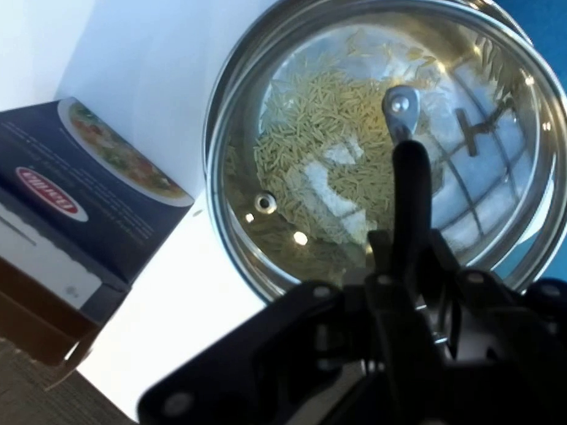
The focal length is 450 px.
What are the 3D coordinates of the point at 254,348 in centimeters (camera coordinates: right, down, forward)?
(-0.6, 3.0, 9.9)

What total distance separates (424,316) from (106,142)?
0.263 metres

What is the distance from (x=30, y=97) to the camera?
0.329 m

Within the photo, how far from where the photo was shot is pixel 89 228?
0.225 metres

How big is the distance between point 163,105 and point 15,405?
48.03 inches

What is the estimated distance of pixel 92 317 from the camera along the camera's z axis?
182 millimetres

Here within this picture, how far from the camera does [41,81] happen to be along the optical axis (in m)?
0.325

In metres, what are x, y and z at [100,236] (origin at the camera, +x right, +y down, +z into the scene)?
(-0.089, 0.012, 0.228)

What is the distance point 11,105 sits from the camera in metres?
0.331

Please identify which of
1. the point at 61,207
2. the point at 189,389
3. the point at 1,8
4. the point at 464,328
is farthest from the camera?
the point at 1,8

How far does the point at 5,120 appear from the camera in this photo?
0.805ft

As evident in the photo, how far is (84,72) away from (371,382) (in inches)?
12.19

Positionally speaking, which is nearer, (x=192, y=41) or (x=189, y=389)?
(x=189, y=389)

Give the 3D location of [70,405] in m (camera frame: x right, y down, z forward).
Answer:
(-0.551, 0.501, 1.223)

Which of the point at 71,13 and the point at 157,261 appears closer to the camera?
the point at 71,13

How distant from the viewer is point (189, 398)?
8.6 centimetres

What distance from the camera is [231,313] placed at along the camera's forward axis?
0.382 metres

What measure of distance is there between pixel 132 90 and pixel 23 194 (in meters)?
0.141

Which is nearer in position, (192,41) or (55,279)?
(55,279)

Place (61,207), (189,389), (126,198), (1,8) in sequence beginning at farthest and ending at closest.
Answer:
(1,8) → (126,198) → (61,207) → (189,389)

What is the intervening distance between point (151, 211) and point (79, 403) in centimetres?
115.2

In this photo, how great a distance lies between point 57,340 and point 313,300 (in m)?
0.139

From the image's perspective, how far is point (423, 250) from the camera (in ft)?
0.486
